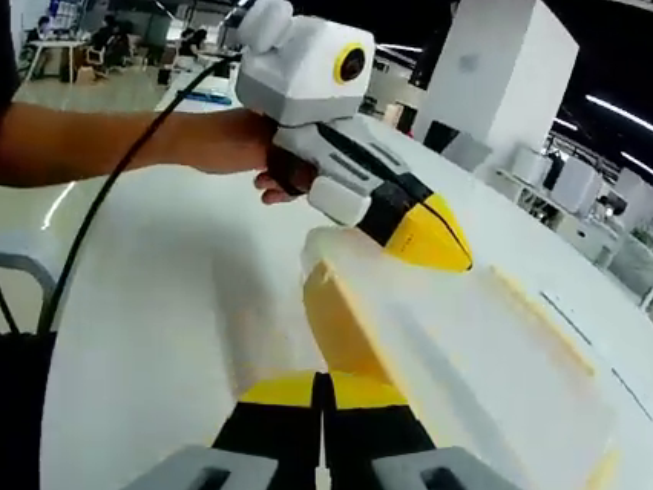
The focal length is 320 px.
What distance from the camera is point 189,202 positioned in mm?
323

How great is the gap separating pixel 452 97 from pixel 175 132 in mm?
3481

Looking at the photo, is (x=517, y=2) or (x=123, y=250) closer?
(x=123, y=250)

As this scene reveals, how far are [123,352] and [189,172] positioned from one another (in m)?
0.29

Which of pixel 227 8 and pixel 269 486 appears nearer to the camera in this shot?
pixel 269 486

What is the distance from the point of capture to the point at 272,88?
0.17m

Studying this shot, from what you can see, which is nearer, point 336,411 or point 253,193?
point 336,411

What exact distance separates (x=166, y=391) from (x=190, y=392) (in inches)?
0.55

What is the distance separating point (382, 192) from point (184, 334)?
0.486ft

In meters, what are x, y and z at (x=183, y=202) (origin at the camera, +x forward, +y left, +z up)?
(0.318, 0.152, 0.044)

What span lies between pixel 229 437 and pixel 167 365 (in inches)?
4.54

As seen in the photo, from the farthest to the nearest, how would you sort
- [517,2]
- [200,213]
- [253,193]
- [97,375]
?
[517,2] > [253,193] > [200,213] > [97,375]

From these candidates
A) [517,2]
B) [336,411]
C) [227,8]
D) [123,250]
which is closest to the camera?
[336,411]

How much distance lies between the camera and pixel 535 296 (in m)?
0.42

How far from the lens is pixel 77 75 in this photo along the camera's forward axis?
3289 mm

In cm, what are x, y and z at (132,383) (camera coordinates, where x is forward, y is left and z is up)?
(14.2, 10.5, -7.7)

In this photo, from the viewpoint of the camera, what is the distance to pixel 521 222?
2.698ft

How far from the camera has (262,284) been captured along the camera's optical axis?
256 mm

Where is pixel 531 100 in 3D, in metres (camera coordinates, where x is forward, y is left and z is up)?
(2.563, -2.089, 1.443)

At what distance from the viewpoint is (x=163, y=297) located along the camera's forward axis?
20.4 centimetres

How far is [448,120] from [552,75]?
137.4 centimetres

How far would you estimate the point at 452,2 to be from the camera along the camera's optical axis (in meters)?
3.18

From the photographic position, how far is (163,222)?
0.909 feet
